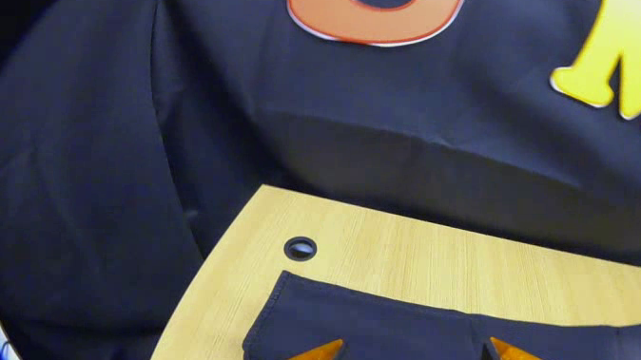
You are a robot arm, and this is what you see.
How far from the camera would you say the spot at (210, 77) is in mm?

~531mm

Using depth, how far is the spot at (319, 173) from the spot at (437, 11) in mm?

~380mm

What's the length of the vector from the spot at (288, 323) to the spot at (491, 146) in mm?

~428mm

nearer the camera? the spot at (270, 123) or the spot at (437, 11)

the spot at (437, 11)

Where along the depth axis is the spot at (528, 170), counting from the camera in mm?

~425mm

what depth is the spot at (491, 146) at
In mm, please.

~432mm

I want to know how far the spot at (288, 323) is from the camera. In mm, please.

~351mm

